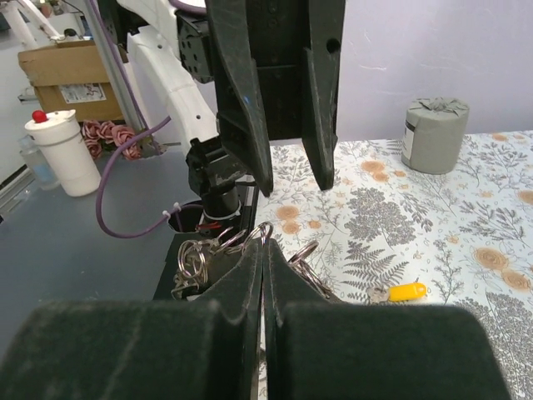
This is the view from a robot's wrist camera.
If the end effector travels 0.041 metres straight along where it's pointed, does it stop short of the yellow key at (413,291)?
yes

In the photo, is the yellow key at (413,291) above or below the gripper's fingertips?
In the photo, the yellow key at (413,291) is below the gripper's fingertips.

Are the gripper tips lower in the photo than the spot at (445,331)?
No.

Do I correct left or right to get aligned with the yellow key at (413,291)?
In this image, the yellow key at (413,291) sits on the gripper's right.

